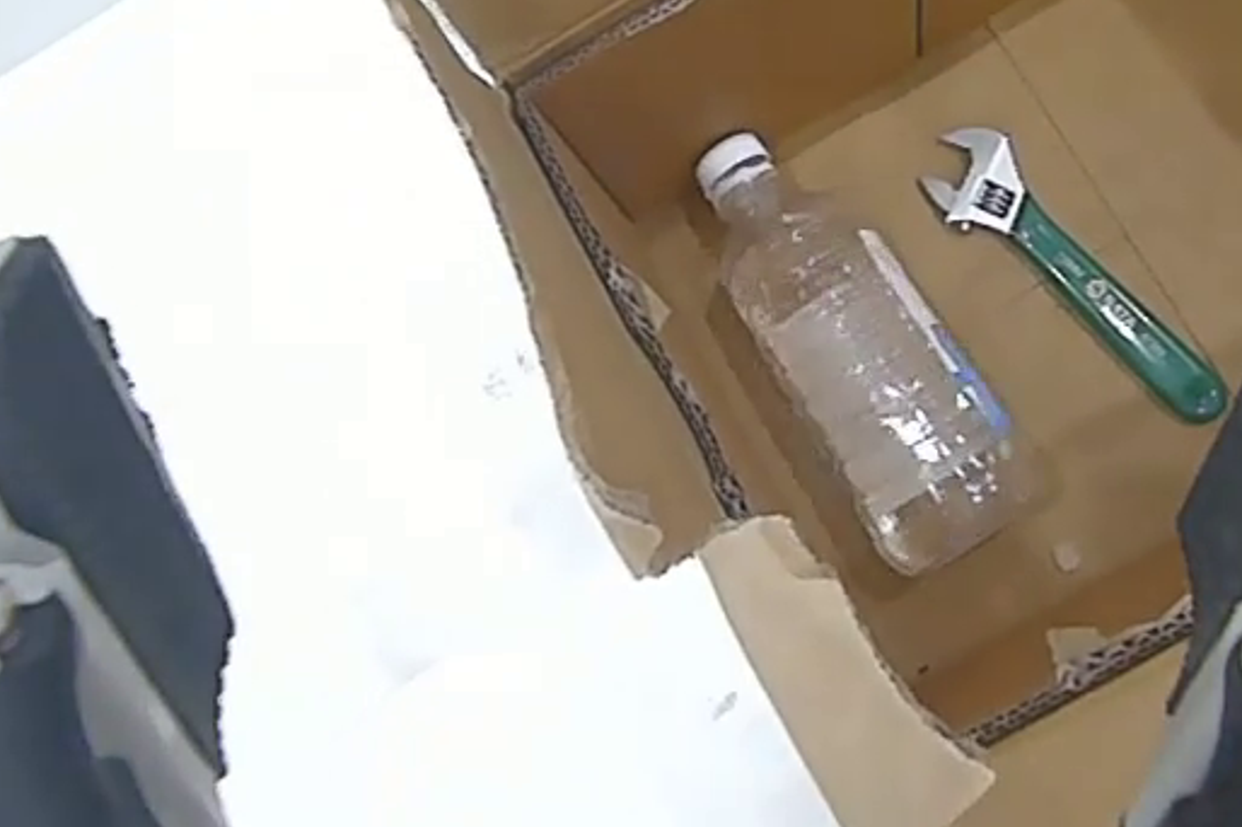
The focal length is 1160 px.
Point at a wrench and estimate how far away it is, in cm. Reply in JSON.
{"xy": [989, 199], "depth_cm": 48.4}
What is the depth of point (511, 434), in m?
0.51
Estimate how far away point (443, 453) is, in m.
0.51
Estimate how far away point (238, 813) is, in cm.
49.1
